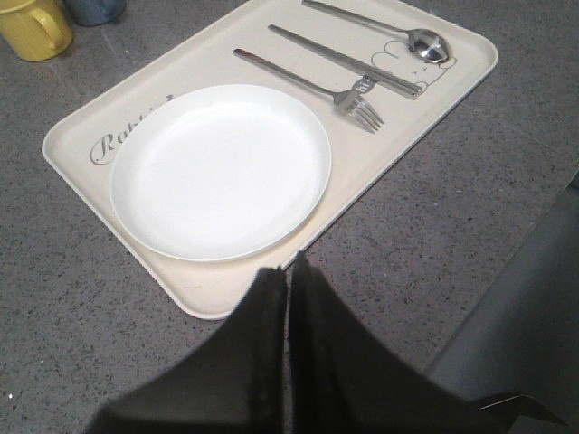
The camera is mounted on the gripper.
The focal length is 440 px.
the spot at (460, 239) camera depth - 330 mm
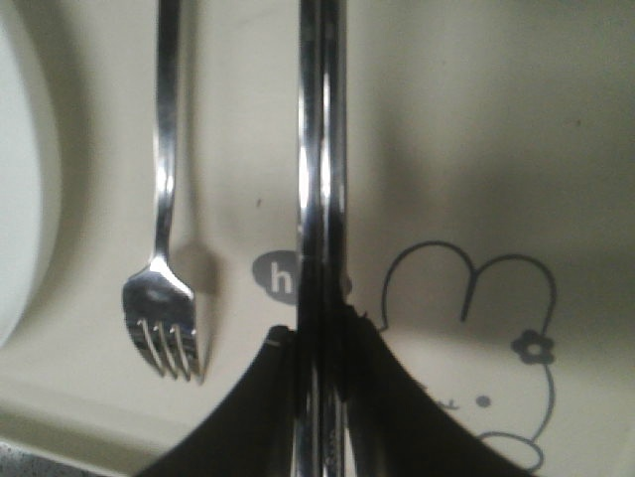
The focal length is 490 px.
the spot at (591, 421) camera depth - 148 mm
